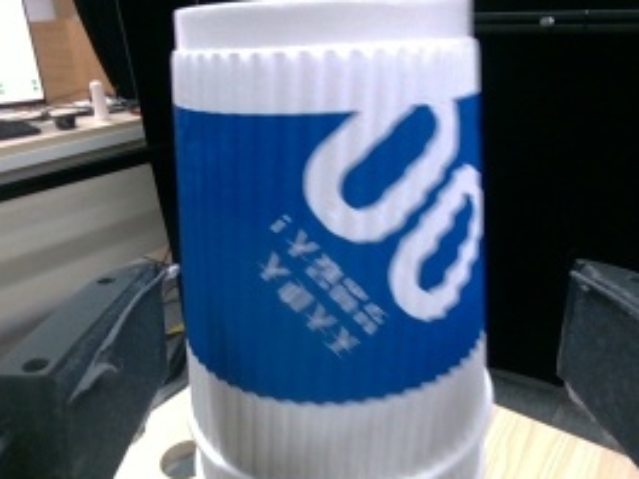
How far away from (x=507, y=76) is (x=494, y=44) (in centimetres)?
6.9

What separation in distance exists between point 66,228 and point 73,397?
179.5 cm

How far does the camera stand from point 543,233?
116.7 cm

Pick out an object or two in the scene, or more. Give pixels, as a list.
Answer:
- blue-and-white cup [332, 233]

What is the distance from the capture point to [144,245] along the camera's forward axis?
1958mm

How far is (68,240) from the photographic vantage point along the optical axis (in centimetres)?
169.4

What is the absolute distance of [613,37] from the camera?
38.72 inches

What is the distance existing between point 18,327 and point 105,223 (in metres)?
0.430

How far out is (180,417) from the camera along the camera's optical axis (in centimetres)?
56.0

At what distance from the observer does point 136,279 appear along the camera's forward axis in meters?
0.089

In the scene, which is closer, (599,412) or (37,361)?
(37,361)

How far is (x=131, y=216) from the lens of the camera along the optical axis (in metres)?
1.887

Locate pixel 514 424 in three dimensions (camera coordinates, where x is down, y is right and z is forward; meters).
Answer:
(0.193, 0.203, 0.543)

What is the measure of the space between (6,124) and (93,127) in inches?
10.57

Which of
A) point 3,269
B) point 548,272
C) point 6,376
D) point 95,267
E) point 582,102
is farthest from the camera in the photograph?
point 95,267

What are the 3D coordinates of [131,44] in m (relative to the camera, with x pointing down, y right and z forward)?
(-0.468, -0.452, 1.269)

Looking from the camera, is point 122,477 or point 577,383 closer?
point 577,383

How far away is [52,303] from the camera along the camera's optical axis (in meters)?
1.686
